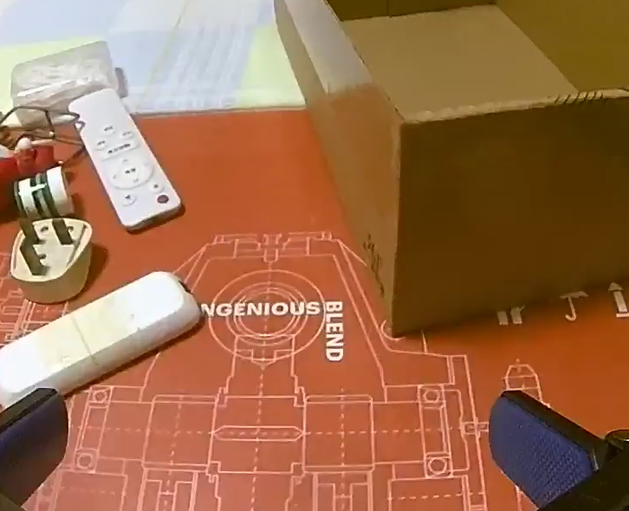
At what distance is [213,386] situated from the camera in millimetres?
310

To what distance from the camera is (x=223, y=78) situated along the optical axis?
0.500 metres

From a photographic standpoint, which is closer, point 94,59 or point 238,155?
point 238,155

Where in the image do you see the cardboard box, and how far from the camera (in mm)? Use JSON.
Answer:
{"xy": [576, 214], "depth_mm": 286}

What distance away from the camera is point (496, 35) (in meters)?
0.527

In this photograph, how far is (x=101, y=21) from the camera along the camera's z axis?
591mm

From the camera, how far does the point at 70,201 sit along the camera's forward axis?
0.386m

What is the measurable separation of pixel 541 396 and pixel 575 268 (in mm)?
69

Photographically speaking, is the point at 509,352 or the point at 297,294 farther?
the point at 297,294

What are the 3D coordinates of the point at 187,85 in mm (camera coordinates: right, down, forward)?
(-100, -135, 494)

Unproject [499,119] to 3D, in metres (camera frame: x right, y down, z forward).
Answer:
(0.071, -0.052, 0.238)

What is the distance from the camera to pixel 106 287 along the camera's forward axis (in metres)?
0.356

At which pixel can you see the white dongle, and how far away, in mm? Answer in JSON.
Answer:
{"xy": [97, 339], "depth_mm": 311}

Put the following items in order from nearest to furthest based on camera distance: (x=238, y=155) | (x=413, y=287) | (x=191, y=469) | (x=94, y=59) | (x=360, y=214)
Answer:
1. (x=191, y=469)
2. (x=413, y=287)
3. (x=360, y=214)
4. (x=238, y=155)
5. (x=94, y=59)

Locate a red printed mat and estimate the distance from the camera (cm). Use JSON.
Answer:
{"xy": [282, 422], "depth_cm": 29.4}

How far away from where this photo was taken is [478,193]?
10.40 inches

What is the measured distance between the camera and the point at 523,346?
1.037 feet

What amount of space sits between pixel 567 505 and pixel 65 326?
0.292 m

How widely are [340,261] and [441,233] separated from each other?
96mm

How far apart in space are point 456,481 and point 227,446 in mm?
104
